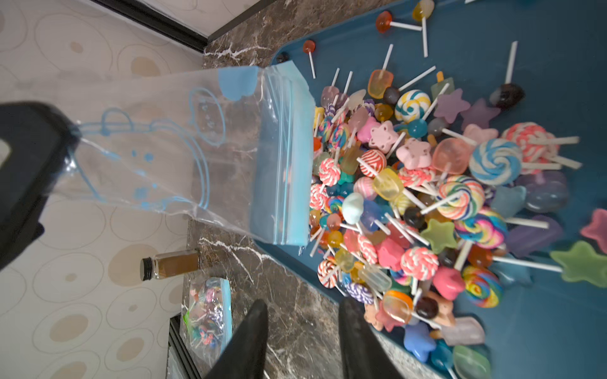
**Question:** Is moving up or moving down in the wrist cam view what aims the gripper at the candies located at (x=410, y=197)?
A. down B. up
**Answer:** B

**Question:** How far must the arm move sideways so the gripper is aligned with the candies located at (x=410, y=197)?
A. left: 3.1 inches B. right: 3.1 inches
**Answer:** B

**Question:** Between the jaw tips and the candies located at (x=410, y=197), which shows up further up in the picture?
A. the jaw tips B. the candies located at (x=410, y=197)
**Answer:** B

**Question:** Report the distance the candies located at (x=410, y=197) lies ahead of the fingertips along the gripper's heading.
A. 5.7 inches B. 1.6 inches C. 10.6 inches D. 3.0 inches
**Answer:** D

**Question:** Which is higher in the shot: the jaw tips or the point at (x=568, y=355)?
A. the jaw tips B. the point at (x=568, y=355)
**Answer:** A

